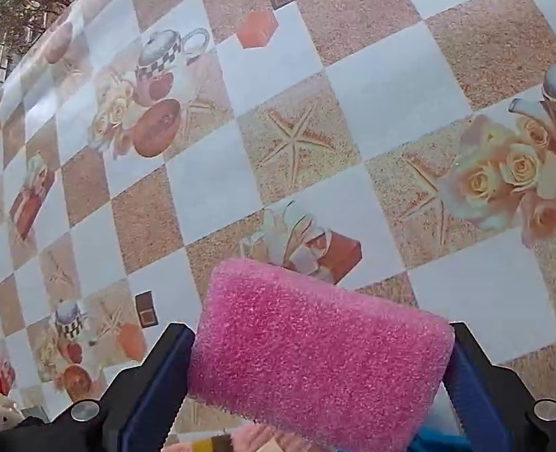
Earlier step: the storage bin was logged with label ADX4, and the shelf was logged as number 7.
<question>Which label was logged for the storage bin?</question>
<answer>The storage bin was logged with label ADX4.</answer>
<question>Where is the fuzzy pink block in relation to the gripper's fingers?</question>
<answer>Between the two fingers</answer>
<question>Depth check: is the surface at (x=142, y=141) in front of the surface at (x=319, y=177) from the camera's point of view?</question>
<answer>no</answer>
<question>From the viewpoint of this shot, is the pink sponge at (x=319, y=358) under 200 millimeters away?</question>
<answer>yes</answer>
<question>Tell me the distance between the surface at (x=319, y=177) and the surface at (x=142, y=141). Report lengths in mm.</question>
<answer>151</answer>
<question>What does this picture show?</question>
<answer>A gripper holds a fuzzy pink sponge above a checked tablecloth printed with starfish, roses and other designs.</answer>
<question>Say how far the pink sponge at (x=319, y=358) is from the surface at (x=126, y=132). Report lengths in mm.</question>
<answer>269</answer>
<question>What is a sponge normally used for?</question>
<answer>It is normally used for wiping and cleaning things.</answer>
